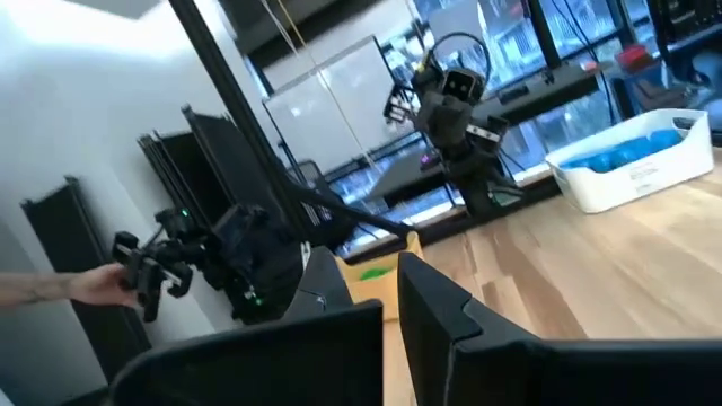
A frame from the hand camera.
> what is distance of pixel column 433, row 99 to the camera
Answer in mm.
521 mm from the camera.
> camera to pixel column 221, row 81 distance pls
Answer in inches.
Pixel column 221, row 81 sits about 28.9 in away.
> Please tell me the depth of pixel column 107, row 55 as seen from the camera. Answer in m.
2.807 m, roughly.
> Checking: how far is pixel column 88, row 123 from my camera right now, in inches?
Roughly 102.5 in.
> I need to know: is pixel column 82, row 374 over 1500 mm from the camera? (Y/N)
Y
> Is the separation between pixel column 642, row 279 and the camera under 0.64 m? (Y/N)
Y
